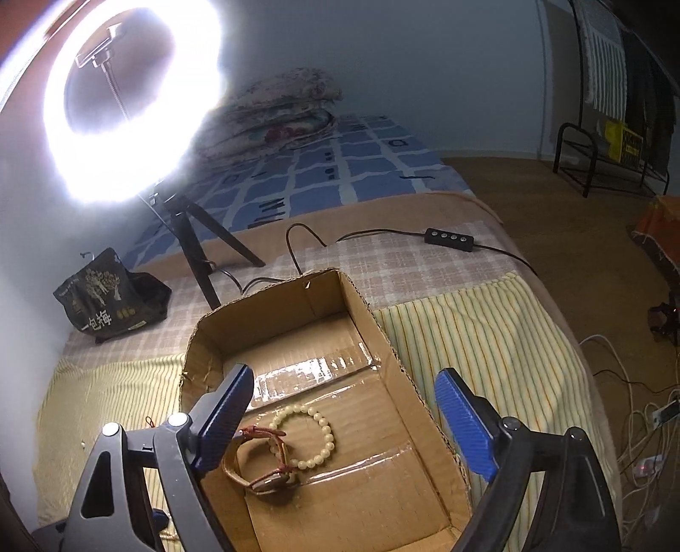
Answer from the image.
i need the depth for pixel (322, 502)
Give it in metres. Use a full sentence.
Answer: From where the picture was taken, pixel (322, 502) is about 0.159 m away.
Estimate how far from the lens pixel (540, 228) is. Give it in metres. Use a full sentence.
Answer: As far as I can tell, pixel (540, 228) is 0.837 m from the camera.
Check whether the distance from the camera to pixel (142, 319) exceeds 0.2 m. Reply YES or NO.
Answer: YES
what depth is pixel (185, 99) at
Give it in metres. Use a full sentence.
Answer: In camera coordinates, pixel (185, 99) has a depth of 0.164 m.
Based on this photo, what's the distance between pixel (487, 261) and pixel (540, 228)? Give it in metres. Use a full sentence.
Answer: Measured in 3D, the distance from pixel (487, 261) to pixel (540, 228) is 0.864 m.
